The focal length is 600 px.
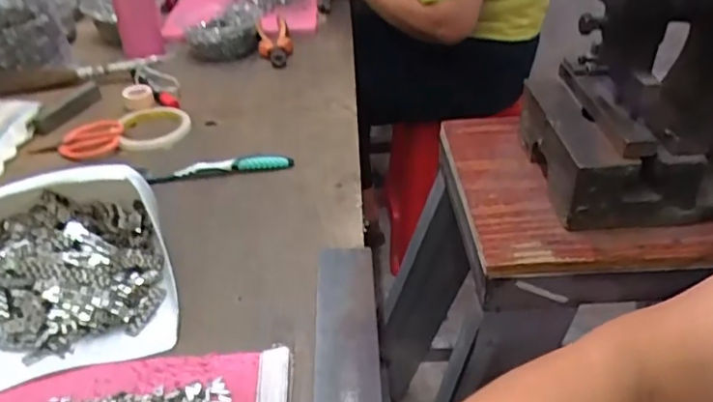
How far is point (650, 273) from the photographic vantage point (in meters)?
0.604

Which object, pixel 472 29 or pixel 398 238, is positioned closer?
pixel 472 29

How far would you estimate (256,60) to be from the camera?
0.948 m

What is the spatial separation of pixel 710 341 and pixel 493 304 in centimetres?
30.6

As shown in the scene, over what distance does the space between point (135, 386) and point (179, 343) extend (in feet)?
0.163

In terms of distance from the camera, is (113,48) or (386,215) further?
(386,215)

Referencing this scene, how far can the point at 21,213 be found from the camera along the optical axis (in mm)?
537

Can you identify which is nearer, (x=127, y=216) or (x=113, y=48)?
(x=127, y=216)

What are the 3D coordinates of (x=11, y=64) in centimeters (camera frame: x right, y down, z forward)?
(-50.3, -19.9, 87.4)

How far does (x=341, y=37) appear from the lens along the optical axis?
1084 mm

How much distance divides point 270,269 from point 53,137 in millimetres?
390

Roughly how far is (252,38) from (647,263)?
2.224 ft

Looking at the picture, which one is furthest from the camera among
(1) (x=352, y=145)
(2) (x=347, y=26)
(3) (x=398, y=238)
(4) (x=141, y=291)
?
(3) (x=398, y=238)

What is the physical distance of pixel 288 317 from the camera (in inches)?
19.81

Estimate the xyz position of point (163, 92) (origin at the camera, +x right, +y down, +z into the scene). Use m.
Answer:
(-0.271, -0.153, 0.843)

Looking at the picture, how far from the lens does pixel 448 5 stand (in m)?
1.100

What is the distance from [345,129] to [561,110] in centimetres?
26.2

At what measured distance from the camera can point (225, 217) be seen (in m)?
0.607

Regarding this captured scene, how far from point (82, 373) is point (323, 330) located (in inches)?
7.17

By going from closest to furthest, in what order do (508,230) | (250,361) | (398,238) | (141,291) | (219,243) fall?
(250,361) → (141,291) → (219,243) → (508,230) → (398,238)

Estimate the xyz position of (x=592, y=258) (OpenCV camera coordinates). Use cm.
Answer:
(23.5, 5.7, 59.7)

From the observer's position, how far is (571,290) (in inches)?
24.17

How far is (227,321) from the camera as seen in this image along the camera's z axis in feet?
1.641
